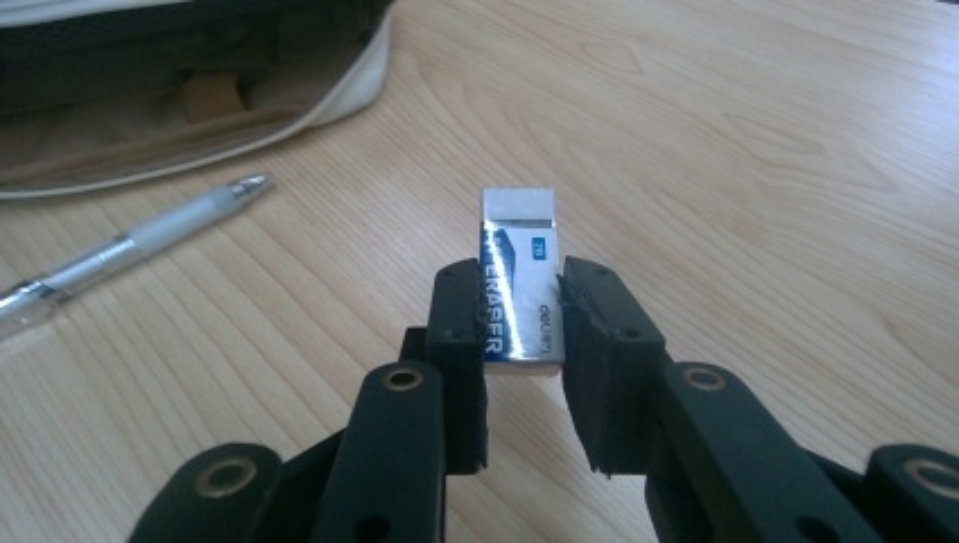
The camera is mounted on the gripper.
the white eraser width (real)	14 mm
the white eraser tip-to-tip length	35 mm
